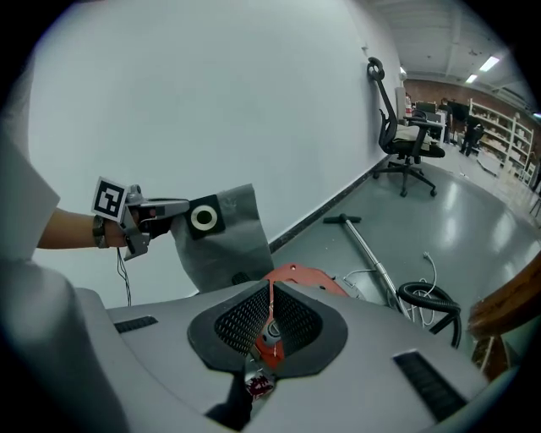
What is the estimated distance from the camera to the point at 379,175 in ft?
3.721

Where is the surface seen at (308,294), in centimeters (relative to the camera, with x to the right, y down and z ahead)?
(2.5, 5.3, 7.9)

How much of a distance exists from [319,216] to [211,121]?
0.859 m

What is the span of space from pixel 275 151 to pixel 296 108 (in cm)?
24.5

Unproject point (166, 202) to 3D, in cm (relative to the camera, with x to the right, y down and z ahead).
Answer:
(-21.1, -3.0, 21.0)

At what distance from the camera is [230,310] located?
6.1cm

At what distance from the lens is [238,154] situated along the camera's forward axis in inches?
18.95

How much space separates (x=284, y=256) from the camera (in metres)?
0.780

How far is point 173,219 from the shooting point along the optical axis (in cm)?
24.6

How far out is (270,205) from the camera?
666 mm

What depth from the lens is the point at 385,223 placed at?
713mm

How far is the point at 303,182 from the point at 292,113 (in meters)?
0.368

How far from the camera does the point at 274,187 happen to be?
63.5cm

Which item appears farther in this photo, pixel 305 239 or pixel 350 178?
pixel 350 178

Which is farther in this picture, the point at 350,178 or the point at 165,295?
the point at 350,178

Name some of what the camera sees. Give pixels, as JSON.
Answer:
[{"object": "grey fabric dust bag", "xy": [226, 241]}]

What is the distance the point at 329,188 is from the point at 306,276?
78.6cm
